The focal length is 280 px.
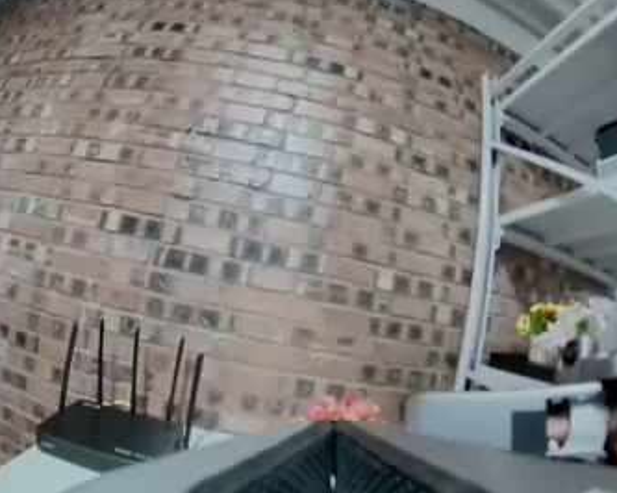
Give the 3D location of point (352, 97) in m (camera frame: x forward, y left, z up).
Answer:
(0.766, -0.124, 0.432)

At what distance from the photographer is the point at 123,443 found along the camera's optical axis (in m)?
0.353

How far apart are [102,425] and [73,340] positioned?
0.586ft

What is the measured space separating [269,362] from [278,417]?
141mm

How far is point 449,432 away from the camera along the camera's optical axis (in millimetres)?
102

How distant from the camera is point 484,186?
72.0cm

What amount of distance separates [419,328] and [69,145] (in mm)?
1084

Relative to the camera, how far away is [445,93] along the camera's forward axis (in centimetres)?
82.1

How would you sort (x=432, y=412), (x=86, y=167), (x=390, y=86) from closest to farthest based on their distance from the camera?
(x=432, y=412) < (x=86, y=167) < (x=390, y=86)

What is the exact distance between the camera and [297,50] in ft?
2.536

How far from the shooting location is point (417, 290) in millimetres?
688

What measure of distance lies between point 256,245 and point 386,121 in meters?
0.508

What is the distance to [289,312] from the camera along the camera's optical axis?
63.8cm

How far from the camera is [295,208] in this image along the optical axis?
0.685 m

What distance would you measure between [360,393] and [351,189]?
1.695ft

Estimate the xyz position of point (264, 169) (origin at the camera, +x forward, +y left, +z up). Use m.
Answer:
(0.693, 0.111, 0.194)

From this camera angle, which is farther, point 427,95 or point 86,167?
point 427,95

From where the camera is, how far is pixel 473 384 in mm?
593

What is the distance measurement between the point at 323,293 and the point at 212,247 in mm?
286

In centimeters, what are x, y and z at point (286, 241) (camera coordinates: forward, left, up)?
(66.8, 5.3, 1.2)

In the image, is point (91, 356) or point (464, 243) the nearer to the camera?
point (91, 356)

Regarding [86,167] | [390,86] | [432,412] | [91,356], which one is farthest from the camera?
[390,86]

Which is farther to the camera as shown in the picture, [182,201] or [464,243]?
[464,243]
